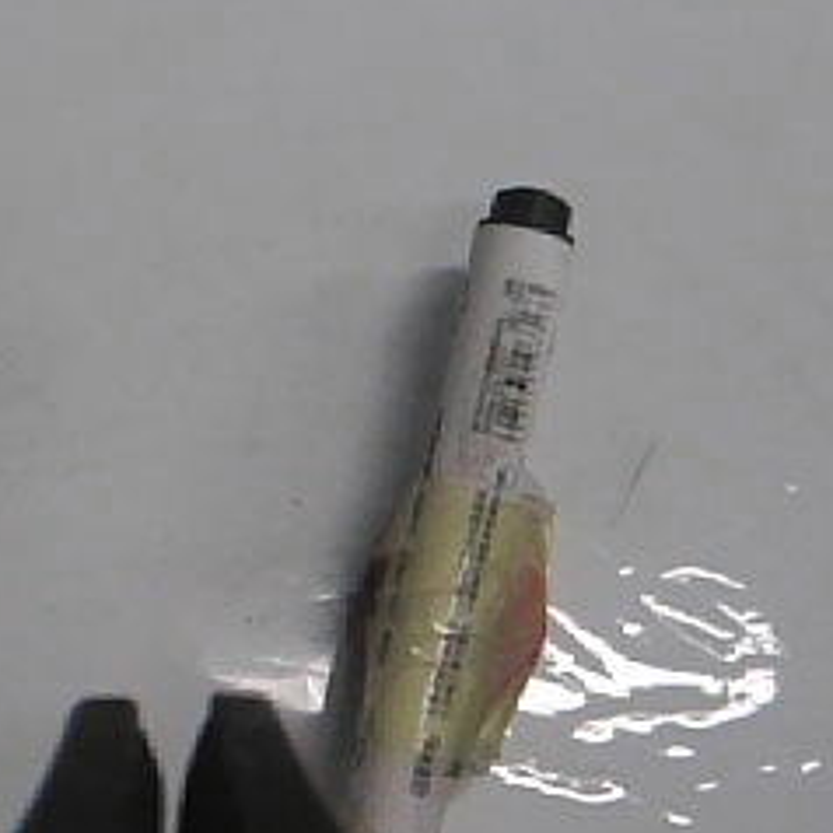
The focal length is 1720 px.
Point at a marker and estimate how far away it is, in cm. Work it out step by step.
Position in the image: (460, 575)
Edges: (391, 528), (548, 562)
Size in pixels = sqrt((548 - 391)**2 + (562 - 528)**2) = 161 px
Actual size ~ 2.6 cm
Distance from the camera = focal length * actual size / size in pixels = 1720 * 2.6 / 161 = 27.8 cm
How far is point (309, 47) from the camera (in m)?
0.294
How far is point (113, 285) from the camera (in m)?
0.288
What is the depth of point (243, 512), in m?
0.287
